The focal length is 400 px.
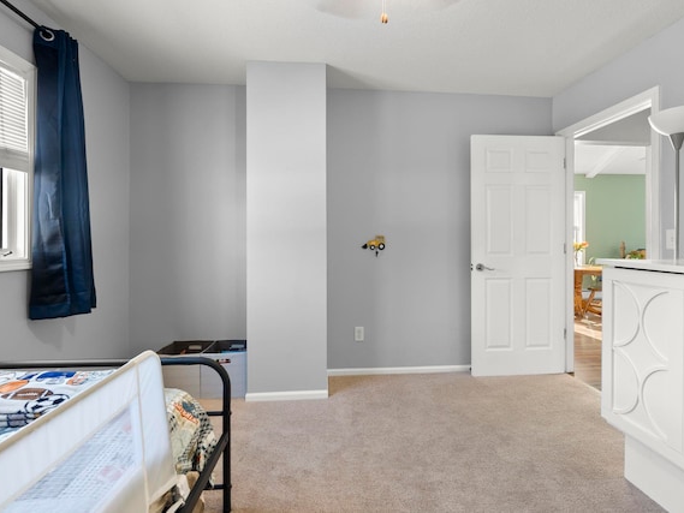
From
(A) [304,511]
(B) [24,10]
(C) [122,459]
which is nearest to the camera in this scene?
(C) [122,459]

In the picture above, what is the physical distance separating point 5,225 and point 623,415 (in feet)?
10.5

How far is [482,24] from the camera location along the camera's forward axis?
2.39 m

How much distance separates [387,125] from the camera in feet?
11.4

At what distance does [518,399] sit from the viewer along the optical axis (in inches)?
113

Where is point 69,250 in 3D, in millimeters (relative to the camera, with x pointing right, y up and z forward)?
(-1561, 35, 2330)

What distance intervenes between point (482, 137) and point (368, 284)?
5.19 feet

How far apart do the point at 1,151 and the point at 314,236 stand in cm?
179

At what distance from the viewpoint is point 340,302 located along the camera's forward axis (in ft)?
11.4

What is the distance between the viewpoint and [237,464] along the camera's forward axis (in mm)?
2072

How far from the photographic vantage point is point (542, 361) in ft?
11.2

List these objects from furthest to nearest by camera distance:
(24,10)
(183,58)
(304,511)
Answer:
(183,58), (24,10), (304,511)

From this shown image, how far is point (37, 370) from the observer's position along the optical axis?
160 cm

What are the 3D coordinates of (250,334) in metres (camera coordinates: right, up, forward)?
(-0.67, -0.57, 2.95)

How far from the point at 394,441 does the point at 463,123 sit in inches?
106

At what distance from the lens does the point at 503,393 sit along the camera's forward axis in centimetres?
299

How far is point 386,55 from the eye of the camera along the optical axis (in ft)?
9.17

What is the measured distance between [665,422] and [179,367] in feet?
9.43

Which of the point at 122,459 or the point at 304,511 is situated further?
the point at 304,511

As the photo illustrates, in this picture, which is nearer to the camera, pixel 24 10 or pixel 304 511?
pixel 304 511

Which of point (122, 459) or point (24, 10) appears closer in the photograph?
point (122, 459)

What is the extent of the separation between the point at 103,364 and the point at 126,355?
2.10 metres

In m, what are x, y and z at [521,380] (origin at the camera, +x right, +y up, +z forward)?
(1.49, -1.03, 3.27)
